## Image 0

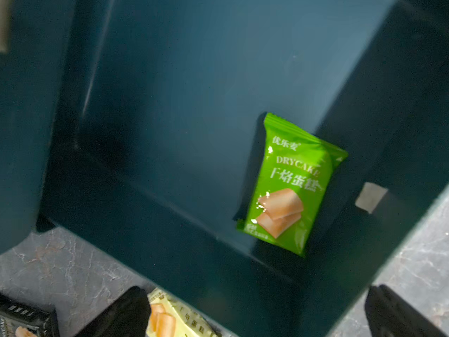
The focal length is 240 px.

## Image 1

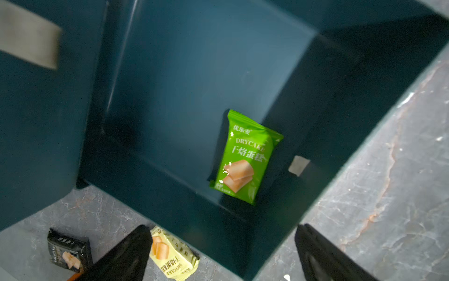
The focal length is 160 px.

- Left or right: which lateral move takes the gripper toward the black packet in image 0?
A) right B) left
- B
